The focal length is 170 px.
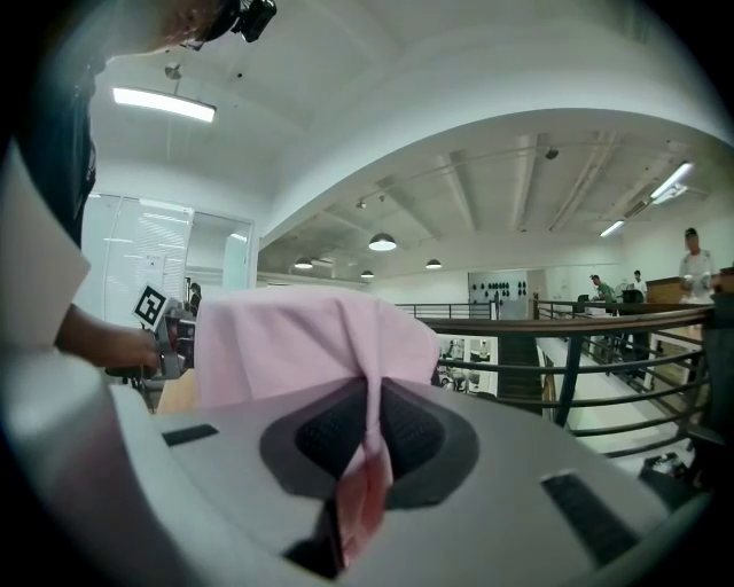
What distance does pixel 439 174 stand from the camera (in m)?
3.14

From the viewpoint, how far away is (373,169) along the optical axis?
1242 millimetres

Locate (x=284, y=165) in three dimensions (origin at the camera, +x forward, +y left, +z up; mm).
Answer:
(2349, 1507, 2150)

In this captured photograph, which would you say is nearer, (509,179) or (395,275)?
(509,179)

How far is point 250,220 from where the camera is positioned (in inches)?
91.56

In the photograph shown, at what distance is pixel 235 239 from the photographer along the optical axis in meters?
2.31

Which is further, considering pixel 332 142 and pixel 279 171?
pixel 279 171

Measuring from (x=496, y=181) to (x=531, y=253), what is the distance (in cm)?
325.9

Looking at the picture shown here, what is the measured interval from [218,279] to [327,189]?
2.28m

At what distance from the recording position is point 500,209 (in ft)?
13.43

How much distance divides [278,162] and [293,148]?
1.962ft

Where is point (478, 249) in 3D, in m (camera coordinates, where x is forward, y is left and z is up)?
(5.603, -3.813, 1.553)

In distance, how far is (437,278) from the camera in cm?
636.3

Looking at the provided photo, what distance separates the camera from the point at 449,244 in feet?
20.07

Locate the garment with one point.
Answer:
(298, 338)

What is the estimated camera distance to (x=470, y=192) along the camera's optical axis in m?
3.64

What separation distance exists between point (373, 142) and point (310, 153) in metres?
1.25

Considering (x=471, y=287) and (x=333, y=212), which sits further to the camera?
(x=471, y=287)
